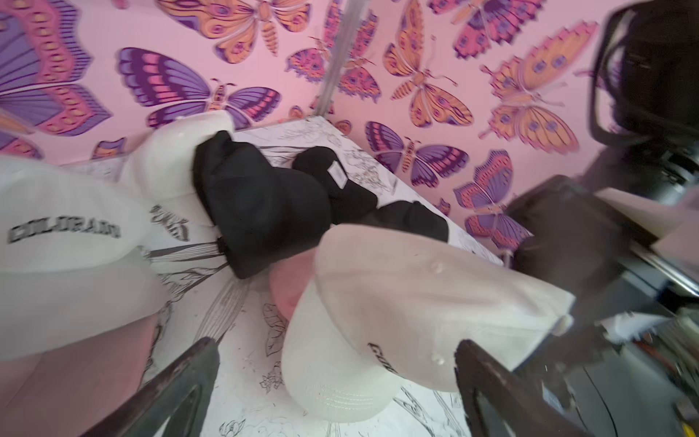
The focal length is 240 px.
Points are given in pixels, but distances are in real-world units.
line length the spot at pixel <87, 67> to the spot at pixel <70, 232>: 26 cm
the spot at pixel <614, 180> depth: 17 cm
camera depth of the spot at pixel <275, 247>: 37 cm
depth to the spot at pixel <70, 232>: 24 cm
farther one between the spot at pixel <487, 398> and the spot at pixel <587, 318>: the spot at pixel <587, 318>
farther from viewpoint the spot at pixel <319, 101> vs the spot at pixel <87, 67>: the spot at pixel <319, 101>
